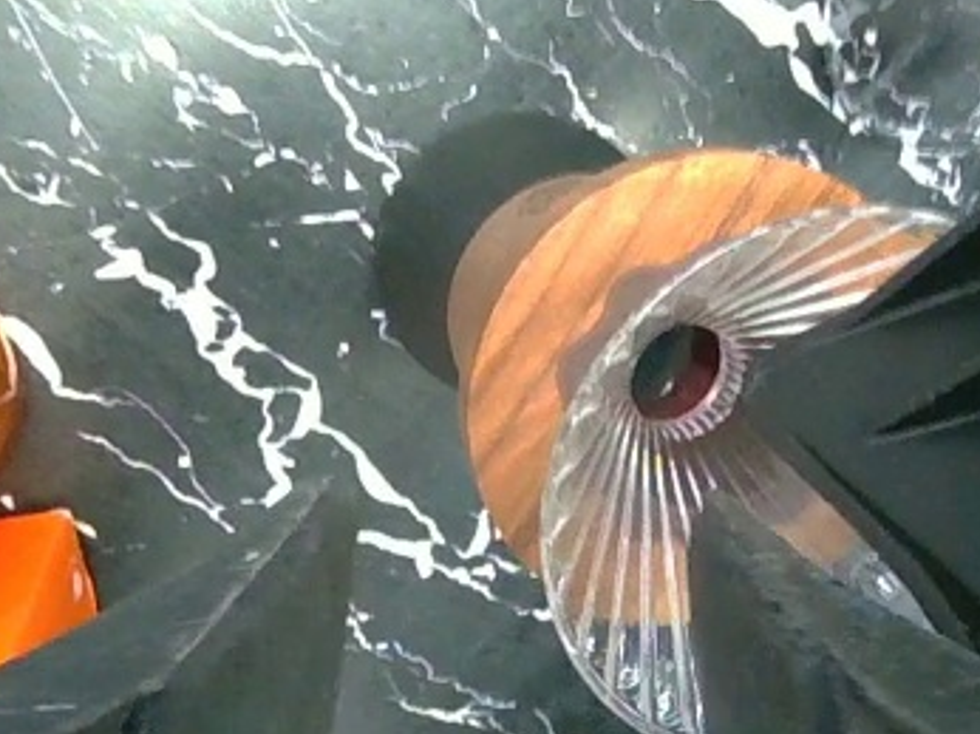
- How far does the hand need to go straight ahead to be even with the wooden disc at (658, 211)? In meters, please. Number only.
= 0.074
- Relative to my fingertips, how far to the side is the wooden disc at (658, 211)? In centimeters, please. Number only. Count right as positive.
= 2.5
